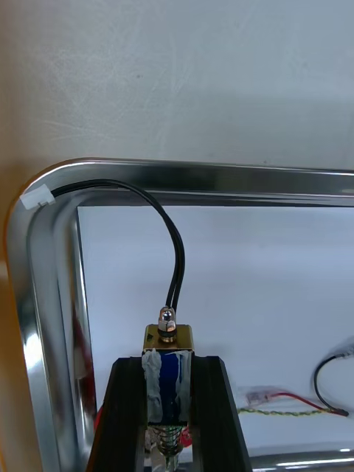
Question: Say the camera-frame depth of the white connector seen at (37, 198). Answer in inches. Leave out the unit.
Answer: 4.6

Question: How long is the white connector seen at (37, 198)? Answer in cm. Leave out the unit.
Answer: 1.2

